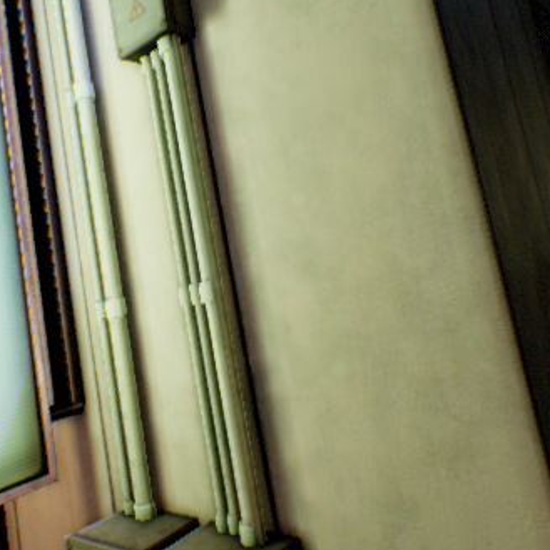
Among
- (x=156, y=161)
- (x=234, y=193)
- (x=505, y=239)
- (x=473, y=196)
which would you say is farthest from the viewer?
(x=156, y=161)

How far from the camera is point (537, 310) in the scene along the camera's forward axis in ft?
6.30

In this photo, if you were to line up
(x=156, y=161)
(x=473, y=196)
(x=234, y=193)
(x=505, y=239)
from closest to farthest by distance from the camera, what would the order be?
(x=473, y=196) < (x=505, y=239) < (x=234, y=193) < (x=156, y=161)

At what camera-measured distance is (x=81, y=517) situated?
8.82ft

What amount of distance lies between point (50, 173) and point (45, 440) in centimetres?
131

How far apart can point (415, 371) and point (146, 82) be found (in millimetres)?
1562

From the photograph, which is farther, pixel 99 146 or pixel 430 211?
pixel 99 146

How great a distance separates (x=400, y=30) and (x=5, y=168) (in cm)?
175

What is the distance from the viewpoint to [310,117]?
6.02ft

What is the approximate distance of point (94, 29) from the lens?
7.80 ft

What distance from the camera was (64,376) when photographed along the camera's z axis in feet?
8.77

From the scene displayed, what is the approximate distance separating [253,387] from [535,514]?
895 mm

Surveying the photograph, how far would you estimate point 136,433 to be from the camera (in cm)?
229

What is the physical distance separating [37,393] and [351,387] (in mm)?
1371

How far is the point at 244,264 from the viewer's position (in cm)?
203

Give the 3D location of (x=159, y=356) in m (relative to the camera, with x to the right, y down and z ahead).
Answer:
(-0.51, 0.35, 2.30)

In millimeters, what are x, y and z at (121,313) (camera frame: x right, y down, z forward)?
(-685, 167, 2296)

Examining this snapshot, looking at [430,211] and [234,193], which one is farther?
[234,193]

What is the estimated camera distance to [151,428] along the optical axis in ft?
7.77

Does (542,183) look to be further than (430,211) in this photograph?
Yes

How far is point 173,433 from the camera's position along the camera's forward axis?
2296 mm

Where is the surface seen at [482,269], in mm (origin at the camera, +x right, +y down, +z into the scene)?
(550, -24, 1611)

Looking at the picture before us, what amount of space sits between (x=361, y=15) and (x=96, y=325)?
69.5 inches
